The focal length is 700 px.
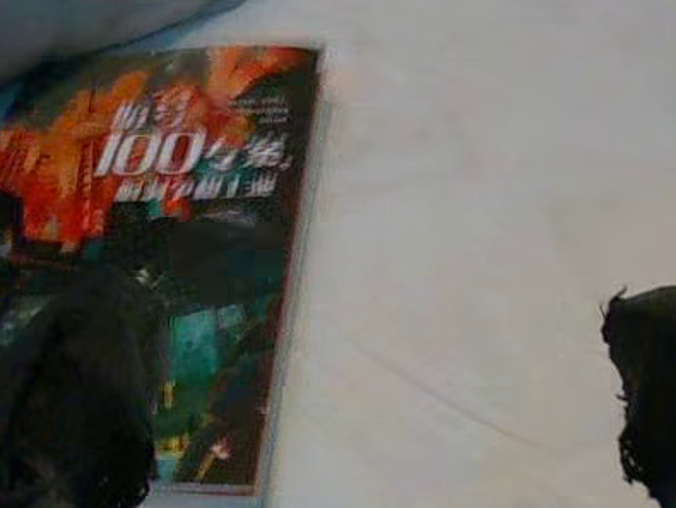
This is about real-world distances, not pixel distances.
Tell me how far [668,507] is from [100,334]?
0.239 feet

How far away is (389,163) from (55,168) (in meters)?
0.14

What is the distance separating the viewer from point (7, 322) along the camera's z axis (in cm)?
23.4

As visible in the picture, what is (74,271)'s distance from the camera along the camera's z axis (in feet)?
0.81

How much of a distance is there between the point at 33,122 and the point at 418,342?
19.2 cm

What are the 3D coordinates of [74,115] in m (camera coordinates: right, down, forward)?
(-0.114, -0.060, 0.301)

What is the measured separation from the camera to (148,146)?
284 millimetres

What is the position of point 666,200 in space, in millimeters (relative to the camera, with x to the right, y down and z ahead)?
(130, -21, 276)

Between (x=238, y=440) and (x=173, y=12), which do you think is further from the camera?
(x=173, y=12)

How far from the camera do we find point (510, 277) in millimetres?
254

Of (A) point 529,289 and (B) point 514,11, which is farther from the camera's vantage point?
(B) point 514,11

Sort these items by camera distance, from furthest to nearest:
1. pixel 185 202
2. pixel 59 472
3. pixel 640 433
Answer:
pixel 185 202, pixel 640 433, pixel 59 472

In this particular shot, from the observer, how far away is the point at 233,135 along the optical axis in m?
0.28

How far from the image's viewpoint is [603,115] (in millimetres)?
311

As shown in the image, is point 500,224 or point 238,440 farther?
point 500,224

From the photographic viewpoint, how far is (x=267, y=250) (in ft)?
0.81

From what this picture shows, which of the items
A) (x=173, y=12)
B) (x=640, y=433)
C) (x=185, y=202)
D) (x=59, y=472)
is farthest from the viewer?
(x=173, y=12)

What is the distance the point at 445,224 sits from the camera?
10.66 inches

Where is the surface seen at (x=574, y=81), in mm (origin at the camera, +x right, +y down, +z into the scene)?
(111, -81, 326)

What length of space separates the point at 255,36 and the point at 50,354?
0.998 ft

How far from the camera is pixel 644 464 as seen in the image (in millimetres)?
93

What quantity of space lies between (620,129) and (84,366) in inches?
11.08

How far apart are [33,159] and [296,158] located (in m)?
0.11
